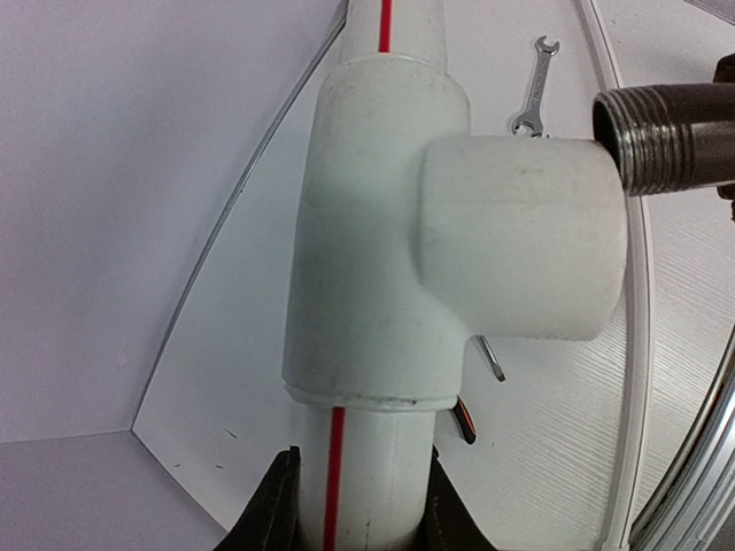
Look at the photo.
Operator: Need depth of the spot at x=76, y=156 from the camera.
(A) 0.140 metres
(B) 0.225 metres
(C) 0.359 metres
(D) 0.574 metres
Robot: C
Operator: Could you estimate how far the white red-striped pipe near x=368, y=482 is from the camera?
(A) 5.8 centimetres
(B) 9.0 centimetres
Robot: A
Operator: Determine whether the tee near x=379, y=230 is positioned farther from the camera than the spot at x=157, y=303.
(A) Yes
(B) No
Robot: B
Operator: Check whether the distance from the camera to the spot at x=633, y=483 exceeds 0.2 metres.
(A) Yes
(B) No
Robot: A
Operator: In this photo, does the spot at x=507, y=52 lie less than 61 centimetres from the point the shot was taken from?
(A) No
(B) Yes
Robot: B
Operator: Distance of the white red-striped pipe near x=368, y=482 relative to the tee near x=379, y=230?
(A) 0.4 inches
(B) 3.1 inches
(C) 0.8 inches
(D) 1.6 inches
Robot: D
